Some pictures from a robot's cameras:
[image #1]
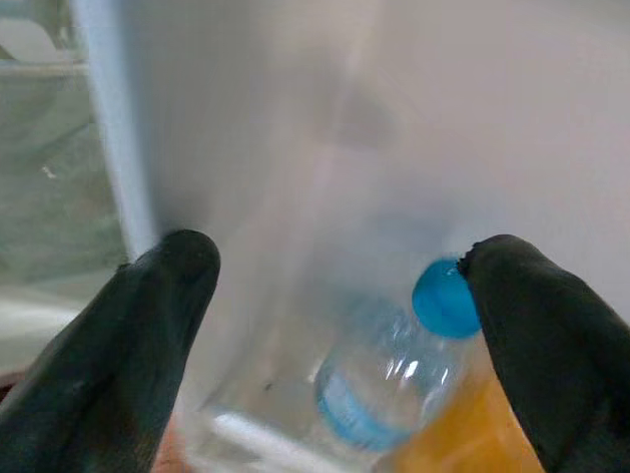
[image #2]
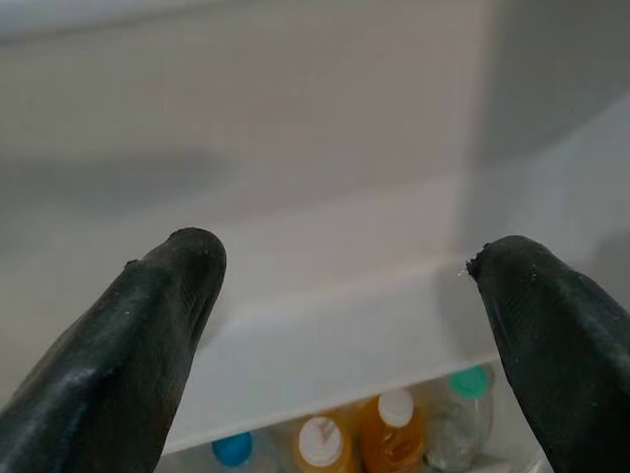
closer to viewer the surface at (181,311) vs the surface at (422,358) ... The surface at (181,311)
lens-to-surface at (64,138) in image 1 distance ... 29.6 cm
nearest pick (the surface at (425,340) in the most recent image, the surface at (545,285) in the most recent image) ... The surface at (545,285) in the most recent image
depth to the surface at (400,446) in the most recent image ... 36.1 cm
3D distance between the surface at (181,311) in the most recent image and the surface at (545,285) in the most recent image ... 6.7 cm
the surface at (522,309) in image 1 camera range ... 7.9 cm
